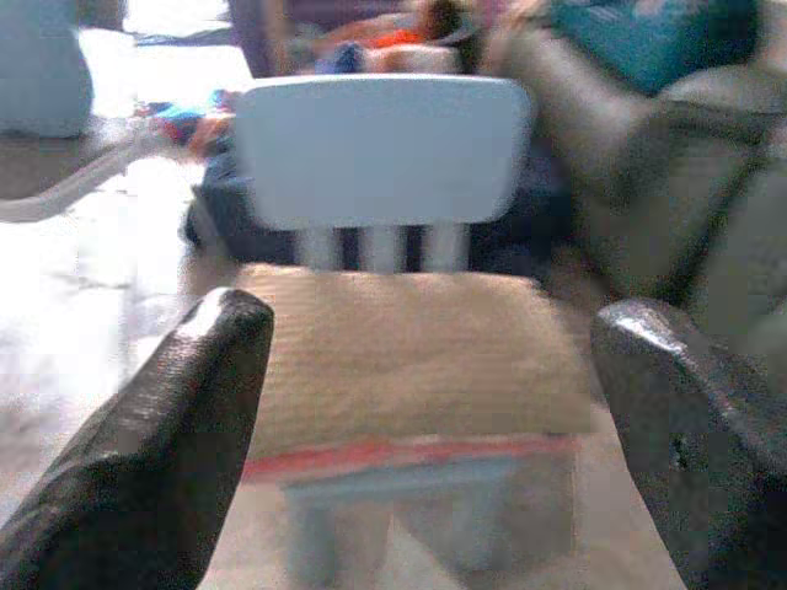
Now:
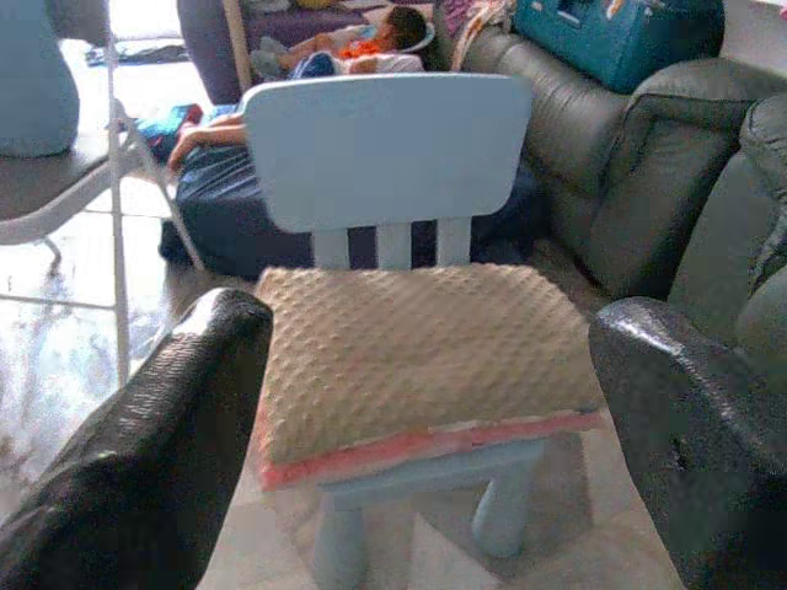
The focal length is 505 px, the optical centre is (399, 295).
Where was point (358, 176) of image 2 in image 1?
[346, 176]
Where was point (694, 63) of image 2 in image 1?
[723, 69]
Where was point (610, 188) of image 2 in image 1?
[632, 197]
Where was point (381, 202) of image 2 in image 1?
[370, 203]
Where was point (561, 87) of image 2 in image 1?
[589, 88]
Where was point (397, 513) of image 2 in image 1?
[379, 513]
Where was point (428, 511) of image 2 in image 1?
[410, 515]
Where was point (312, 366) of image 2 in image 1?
[279, 368]
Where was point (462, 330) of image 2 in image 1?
[438, 340]
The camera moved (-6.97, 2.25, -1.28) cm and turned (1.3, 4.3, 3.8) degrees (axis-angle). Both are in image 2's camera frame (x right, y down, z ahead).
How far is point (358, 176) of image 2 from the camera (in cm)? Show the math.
Match in image 1: (346, 176)
Lens distortion: small
Without the rotation = (346, 176) rotated by (-1.3, -4.3, -3.8) degrees = (300, 192)
Disparity in x = 300 - 358 = -58 px
Pixels from centre = 300 - 399 = -99 px
Depth = (focal length · move right - pixels from centre · move ahead) / disparity = (505 · (-6.97) - (-99) · (-1.28)) / (-58) = (-3519.85 - 126.72) / (-58) = -3646.57 / (-58) = 62.9 cm
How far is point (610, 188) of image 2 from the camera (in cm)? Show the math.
Match in image 1: (632, 197)
Lens distortion: small
Without the rotation = (632, 197) rotated by (-1.3, -4.3, -3.8) degrees = (580, 198)
Disparity in x = 580 - 610 = -30 px
Pixels from centre = 580 - 399 = 181 px
Depth = (focal length · move right - pixels from centre · move ahead) / disparity = (505 · (-6.97) - 181 · (-1.28)) / (-30) = (-3519.85 - (-231.68)) / (-30) = -3288.17 / (-30) = 109.6 cm
